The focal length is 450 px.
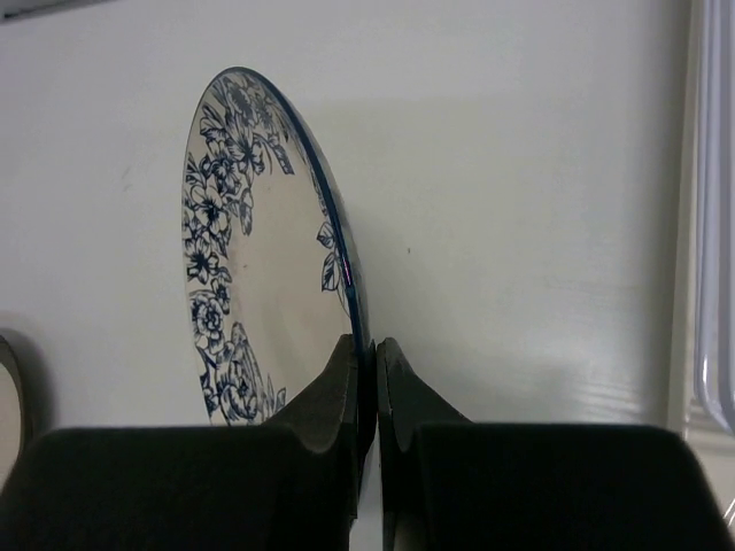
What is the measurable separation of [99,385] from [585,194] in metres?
0.398

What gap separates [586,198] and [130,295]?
0.363 metres

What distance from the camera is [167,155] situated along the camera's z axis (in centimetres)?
41.3

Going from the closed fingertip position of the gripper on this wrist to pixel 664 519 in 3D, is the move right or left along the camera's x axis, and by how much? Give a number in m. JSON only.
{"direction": "right", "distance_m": 0.022}

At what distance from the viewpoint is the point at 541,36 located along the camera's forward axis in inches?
12.08

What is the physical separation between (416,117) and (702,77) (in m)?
0.170

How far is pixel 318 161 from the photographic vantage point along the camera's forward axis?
5.70 inches

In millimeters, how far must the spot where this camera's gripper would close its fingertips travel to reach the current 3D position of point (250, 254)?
102

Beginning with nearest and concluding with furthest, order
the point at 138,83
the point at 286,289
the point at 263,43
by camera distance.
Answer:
the point at 286,289
the point at 263,43
the point at 138,83

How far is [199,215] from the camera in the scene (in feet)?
0.830

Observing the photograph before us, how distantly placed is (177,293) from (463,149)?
25.1 cm

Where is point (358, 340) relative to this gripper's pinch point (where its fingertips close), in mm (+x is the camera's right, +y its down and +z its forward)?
(-2, -5, -23)

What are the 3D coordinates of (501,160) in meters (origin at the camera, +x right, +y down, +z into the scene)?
(0.083, -0.080, 0.297)

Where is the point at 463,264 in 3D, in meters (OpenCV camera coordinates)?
(0.056, -0.011, 0.289)

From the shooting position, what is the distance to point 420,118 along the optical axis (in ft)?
1.070

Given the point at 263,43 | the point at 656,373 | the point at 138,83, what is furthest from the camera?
the point at 138,83

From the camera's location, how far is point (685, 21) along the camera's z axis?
27.4cm

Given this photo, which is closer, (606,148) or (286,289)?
(286,289)

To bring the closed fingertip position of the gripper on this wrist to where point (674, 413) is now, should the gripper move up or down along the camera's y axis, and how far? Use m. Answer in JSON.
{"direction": "down", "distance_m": 0.045}

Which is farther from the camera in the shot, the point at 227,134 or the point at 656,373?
the point at 656,373

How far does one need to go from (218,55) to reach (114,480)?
469 mm

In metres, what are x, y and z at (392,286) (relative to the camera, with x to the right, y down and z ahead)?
(0.011, 0.004, 0.303)

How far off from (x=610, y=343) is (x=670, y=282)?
0.046m

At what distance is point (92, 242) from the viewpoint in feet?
1.378

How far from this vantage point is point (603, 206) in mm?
267

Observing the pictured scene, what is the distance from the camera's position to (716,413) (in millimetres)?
208
